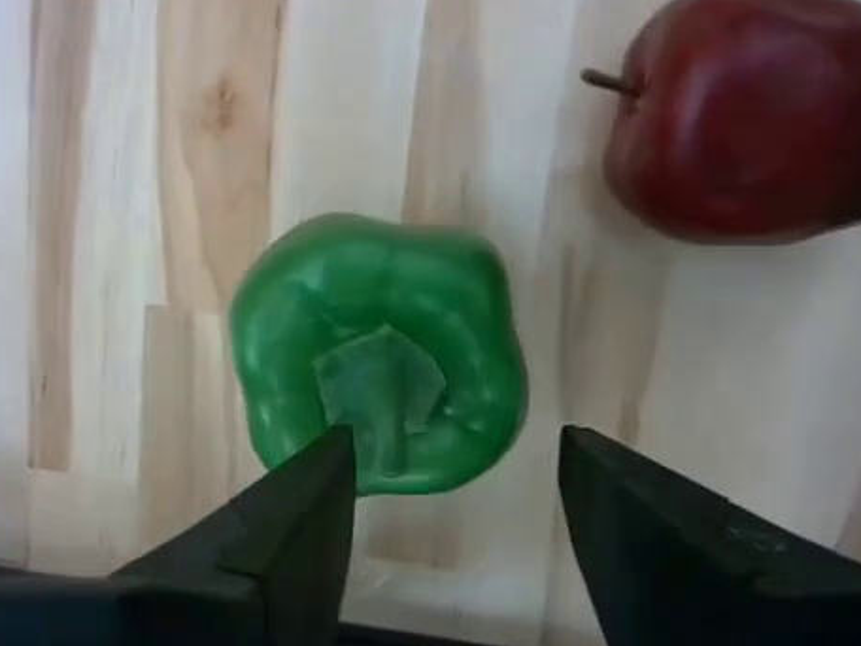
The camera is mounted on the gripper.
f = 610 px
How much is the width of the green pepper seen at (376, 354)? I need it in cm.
Approx. 6.3 cm

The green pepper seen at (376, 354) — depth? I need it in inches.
Approx. 5.3 in

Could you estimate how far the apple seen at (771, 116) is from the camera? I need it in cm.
Approx. 13.4 cm

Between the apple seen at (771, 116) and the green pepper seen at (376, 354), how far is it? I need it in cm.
Approx. 10.2 cm

